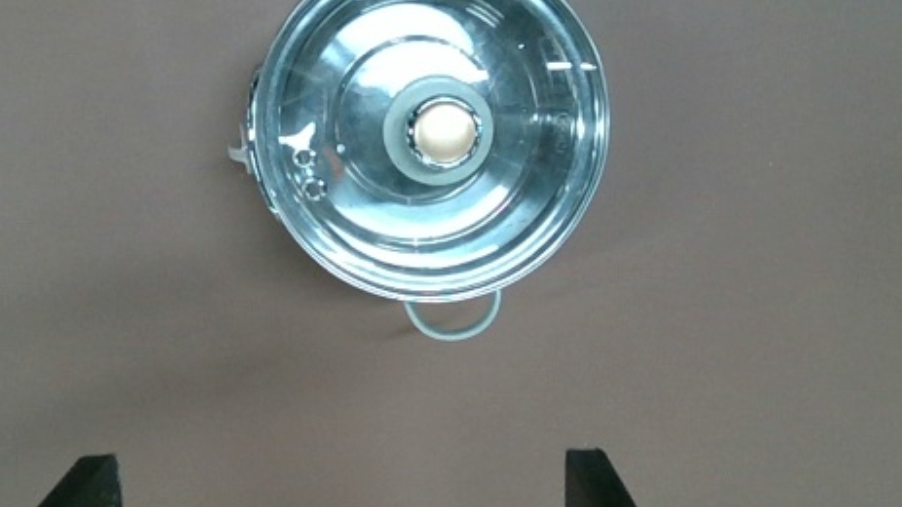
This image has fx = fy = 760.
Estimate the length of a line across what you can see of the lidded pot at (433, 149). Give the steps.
Physical size ≈ 24.3 cm
Edge pixels: (290, 18), (574, 227)
Size in pixels = √((574 - 290)² + (227 - 18)²) = 353 px
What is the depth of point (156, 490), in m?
0.657
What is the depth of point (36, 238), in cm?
62.3
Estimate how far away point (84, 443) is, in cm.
64.7
